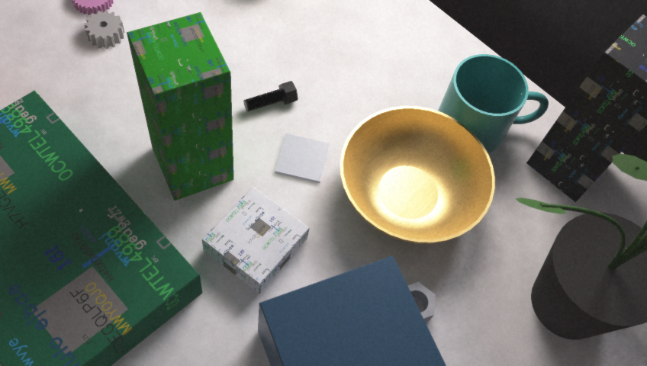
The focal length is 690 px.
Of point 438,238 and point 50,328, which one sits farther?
point 438,238

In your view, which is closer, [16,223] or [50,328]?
[50,328]

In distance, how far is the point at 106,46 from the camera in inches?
33.98

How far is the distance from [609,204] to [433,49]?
0.972 feet

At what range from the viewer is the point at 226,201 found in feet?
2.566

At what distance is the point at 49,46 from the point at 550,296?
0.656 metres

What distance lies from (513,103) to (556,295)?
25.7 cm

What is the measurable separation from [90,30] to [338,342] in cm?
50.5

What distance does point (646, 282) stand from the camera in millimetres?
666

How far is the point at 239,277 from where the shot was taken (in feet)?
2.407

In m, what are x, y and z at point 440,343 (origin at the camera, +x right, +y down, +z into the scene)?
(0.123, 0.169, 0.727)

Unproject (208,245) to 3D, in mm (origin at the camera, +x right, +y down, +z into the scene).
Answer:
(-120, 66, 726)

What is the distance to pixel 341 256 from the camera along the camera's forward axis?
76.3 cm

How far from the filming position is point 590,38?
0.904 metres

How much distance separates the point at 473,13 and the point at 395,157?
0.334m

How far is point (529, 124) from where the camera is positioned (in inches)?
34.50

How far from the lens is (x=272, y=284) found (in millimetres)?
740

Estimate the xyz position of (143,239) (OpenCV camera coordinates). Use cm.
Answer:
(-18.1, 5.6, 69.3)

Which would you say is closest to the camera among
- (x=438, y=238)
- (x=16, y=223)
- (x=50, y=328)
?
(x=50, y=328)

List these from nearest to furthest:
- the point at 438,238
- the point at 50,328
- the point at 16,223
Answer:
the point at 50,328, the point at 16,223, the point at 438,238

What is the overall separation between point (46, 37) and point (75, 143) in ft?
0.681

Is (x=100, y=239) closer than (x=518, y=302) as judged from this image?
Yes

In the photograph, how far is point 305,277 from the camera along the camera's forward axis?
0.748 metres
